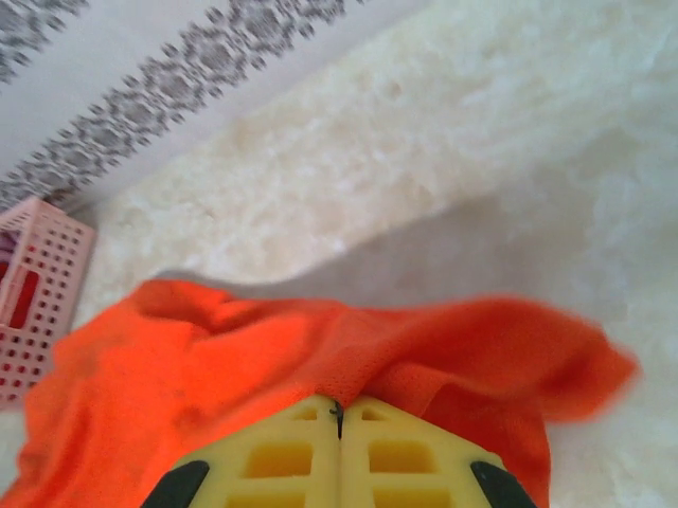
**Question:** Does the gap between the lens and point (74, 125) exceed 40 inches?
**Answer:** No.

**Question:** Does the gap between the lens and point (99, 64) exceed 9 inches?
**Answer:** Yes.

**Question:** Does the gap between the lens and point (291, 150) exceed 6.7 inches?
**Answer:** Yes.

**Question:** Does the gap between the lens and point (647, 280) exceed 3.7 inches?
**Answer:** Yes.

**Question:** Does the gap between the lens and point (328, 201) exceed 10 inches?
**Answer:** Yes.

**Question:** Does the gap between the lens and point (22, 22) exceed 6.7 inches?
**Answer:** Yes.

